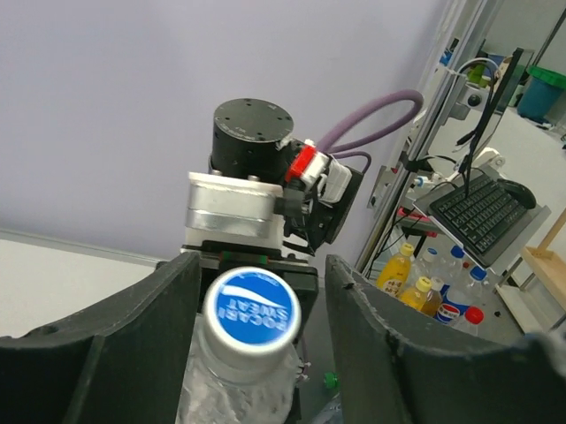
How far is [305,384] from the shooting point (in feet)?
2.565

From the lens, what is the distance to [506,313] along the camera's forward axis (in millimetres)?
2405

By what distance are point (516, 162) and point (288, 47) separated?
8.857 ft

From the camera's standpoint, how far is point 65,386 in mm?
58

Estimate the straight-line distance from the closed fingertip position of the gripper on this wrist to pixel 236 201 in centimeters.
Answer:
4.5

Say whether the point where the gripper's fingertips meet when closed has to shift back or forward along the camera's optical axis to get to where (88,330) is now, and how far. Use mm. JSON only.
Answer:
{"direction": "back", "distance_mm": 77}

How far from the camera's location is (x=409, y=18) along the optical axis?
2.431 ft

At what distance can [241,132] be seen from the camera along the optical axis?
0.251 m

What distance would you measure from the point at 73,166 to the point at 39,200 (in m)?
0.145

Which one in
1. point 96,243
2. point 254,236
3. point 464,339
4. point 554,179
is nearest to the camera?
point 464,339

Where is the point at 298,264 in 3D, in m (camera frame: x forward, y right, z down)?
(0.234, 0.009, 0.032)

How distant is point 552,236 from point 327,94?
7.361 feet

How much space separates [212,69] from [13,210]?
2.066ft

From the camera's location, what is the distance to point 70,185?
90.2 centimetres

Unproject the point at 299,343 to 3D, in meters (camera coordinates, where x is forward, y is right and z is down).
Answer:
(0.864, 0.037, 0.298)

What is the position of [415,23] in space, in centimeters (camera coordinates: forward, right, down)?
(74.6, 25.6, -36.6)

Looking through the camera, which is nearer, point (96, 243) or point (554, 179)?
point (96, 243)

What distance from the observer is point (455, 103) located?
2.473 ft

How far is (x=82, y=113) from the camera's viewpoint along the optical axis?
0.810 m

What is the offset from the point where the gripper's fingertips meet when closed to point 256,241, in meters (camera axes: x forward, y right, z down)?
(0.077, -0.007, -0.001)

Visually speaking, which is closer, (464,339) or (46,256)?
(464,339)

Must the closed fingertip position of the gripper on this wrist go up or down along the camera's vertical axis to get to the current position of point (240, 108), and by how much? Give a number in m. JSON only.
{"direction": "up", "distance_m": 0.092}

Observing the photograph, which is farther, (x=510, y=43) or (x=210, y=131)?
(x=510, y=43)

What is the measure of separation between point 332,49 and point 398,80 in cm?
15.5

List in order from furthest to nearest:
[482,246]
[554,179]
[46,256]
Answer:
[554,179]
[46,256]
[482,246]

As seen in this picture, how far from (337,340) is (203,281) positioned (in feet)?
0.414

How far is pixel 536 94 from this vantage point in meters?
2.929
